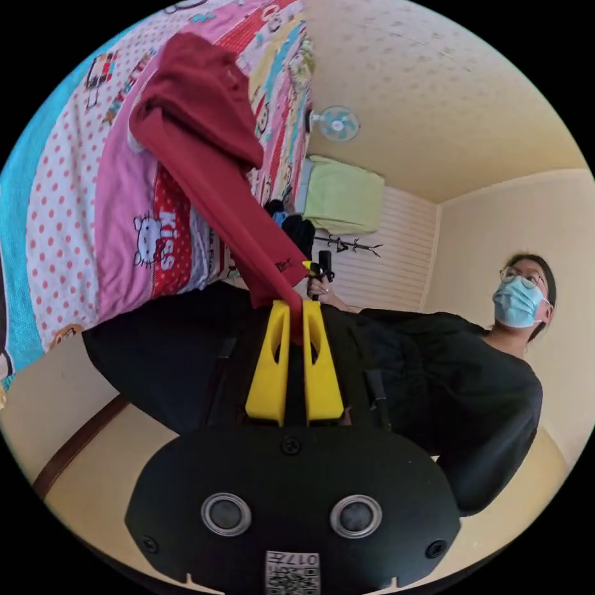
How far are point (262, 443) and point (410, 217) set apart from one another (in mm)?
3564

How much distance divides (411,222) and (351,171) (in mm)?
1377

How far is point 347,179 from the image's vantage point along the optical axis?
7.611ft

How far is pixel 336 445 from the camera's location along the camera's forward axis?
0.045m

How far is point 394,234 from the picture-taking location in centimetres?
275.8

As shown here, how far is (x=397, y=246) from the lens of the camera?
2.806m

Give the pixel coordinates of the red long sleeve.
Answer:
(208, 151)

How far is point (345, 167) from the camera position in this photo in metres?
2.244

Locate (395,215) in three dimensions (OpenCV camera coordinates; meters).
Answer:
(1.665, -1.424, 2.660)

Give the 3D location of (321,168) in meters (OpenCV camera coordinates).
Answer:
(0.348, -1.897, 2.277)

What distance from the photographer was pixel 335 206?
99.34 inches

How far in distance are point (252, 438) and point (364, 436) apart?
0.037 m

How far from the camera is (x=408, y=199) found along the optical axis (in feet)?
8.325

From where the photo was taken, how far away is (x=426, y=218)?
8.449ft
